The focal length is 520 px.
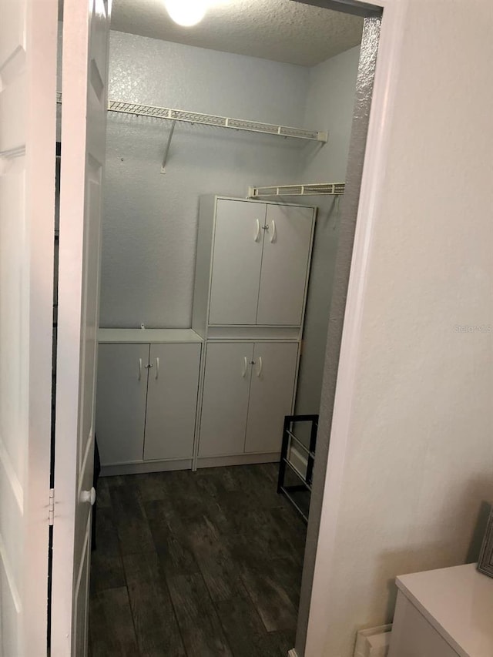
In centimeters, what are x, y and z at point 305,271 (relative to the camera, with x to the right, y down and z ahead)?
(37, -36, 329)

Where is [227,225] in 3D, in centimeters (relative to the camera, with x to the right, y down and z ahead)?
(-11, -61, 307)

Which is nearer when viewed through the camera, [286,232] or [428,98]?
[428,98]

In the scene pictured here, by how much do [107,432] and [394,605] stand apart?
186 centimetres

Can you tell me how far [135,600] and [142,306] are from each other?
1787 millimetres

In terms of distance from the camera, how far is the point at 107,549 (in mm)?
2473

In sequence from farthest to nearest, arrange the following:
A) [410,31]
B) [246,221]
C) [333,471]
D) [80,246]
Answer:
[246,221] → [333,471] → [410,31] → [80,246]

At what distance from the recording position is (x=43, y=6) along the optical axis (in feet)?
2.60

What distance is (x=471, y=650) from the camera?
4.26 feet

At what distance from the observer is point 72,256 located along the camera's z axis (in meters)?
0.88

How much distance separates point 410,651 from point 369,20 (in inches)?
70.3

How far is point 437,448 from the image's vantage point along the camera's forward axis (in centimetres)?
171

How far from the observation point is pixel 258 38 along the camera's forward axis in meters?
2.96

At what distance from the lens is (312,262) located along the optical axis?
11.0 feet

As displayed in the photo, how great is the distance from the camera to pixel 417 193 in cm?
147

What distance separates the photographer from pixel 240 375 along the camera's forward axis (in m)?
3.28

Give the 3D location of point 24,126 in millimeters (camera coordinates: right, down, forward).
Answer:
(-366, -333, 854)

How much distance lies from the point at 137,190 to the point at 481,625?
2828mm

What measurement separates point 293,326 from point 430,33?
2.13 m

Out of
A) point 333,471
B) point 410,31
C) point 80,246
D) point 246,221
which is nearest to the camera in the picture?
point 80,246

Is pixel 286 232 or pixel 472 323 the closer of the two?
pixel 472 323

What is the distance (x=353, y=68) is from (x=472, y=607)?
8.86ft

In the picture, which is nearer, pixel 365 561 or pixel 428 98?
pixel 428 98
